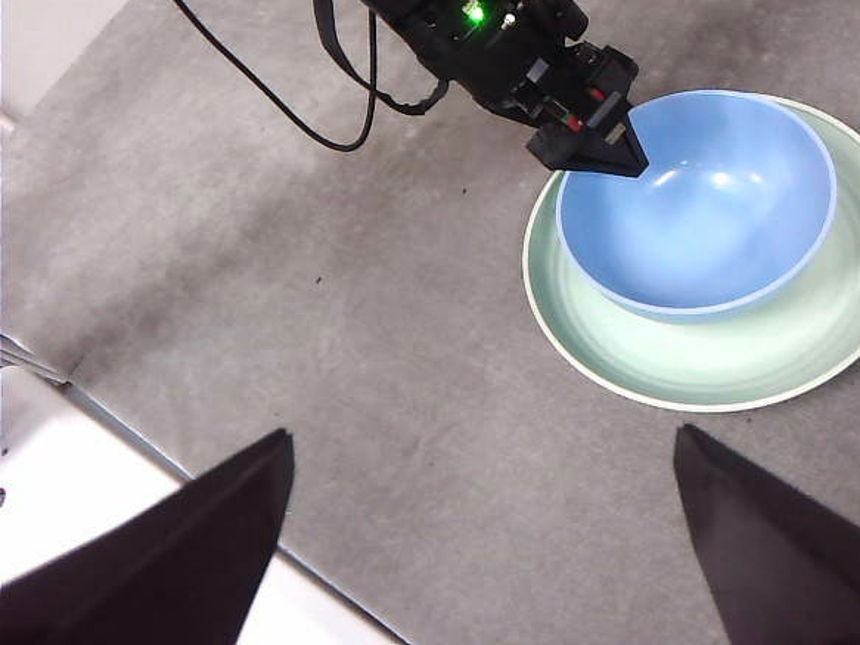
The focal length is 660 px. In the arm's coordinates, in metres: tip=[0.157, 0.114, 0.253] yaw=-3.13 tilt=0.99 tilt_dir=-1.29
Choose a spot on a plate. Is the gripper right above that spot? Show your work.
Plate: at (738, 357)
Going straight down, the gripper lands at: (671, 609)
Gap right in the picture ~ 0.051 m
Gap up in the picture ~ 0.115 m
Picture right, in the arm's axes = (cos(yaw), sin(yaw)) = (cos(-3.13), sin(-3.13)) = (-1.000, -0.012)
Picture up, in the arm's axes = (-sin(yaw), cos(yaw)) = (0.012, -1.000)
Move = gap right * picture right + gap up * picture up = 0.051 * (-1.000, -0.012) + 0.115 * (0.012, -1.000) = (-0.050, -0.116) m
New position = tip + move = (0.157, 0.114) + (-0.050, -0.116) = (0.107, -0.002) m
Length of the move = sqrt((-0.050)**2 + (-0.116)**2) = 0.126 m
Lined up (within 0.02 m)? 0.126 >= 0.02, so no
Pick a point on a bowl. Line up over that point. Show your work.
Bowl: at (694, 202)
Going straight down, the gripper lands at: (671, 609)
Gap right in the picture ~ 0.046 m
Gap up in the picture ~ 0.217 m
Picture right, in the arm's axes = (cos(yaw), sin(yaw)) = (cos(-3.13), sin(-3.13)) = (-1.000, -0.012)
Picture up, in the arm's axes = (-sin(yaw), cos(yaw)) = (0.012, -1.000)
Move = gap right * picture right + gap up * picture up = 0.046 * (-1.000, -0.012) + 0.217 * (0.012, -1.000) = (-0.043, -0.218) m
New position = tip + move = (0.157, 0.114) + (-0.043, -0.218) = (0.114, -0.104) m
Length of the move = sqrt((-0.043)**2 + (-0.218)**2) = 0.222 m
Already lined up (within 0.02 m)? 0.222 >= 0.02, so no
